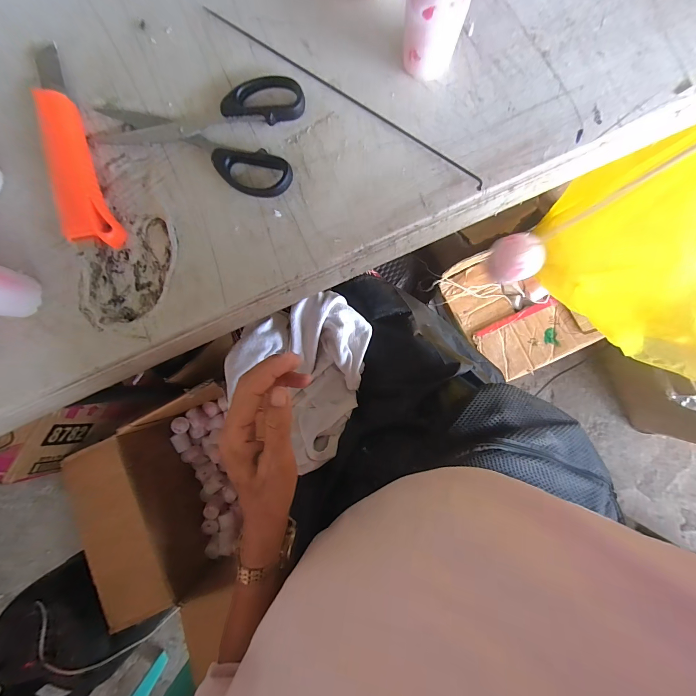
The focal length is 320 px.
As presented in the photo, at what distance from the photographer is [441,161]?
230 millimetres

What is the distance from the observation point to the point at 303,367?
0.40 metres

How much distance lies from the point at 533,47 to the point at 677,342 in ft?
1.04

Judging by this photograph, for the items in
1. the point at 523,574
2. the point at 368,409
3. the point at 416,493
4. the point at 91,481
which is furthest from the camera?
the point at 91,481

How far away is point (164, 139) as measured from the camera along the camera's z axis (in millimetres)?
247

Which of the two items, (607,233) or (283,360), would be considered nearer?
(283,360)

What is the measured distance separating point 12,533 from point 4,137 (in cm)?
156.7

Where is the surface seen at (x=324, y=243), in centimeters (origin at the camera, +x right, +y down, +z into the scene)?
(-1.7, -7.8, 23.5)

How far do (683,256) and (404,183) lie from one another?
12.26 inches

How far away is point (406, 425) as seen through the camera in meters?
0.35

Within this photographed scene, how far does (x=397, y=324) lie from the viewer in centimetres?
38.8

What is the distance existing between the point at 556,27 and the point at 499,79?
0.06m

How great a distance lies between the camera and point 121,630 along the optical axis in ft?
2.08

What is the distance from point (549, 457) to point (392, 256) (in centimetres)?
25.3

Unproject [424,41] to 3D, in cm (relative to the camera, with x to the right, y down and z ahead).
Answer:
(4.9, -19.8, 20.4)

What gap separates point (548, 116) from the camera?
226 millimetres

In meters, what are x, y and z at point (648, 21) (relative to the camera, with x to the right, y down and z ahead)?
(0.214, -0.233, 0.225)

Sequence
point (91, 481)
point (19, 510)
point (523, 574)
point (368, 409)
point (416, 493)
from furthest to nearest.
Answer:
point (19, 510) > point (91, 481) > point (368, 409) > point (416, 493) > point (523, 574)

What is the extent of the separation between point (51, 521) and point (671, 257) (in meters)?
1.71

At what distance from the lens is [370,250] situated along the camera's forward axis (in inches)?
9.41

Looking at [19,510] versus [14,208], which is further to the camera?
[19,510]

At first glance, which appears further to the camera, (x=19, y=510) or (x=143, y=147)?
(x=19, y=510)

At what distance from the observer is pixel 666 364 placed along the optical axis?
0.33m
